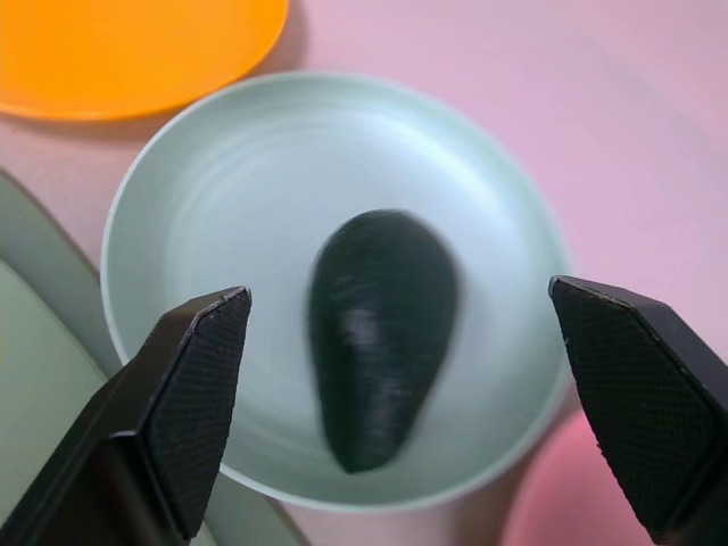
[INFO] the avocado at [382, 347] width (real) (centimetres): 4.8
[INFO] the avocado at [382, 347] length (centimetres): 8.8
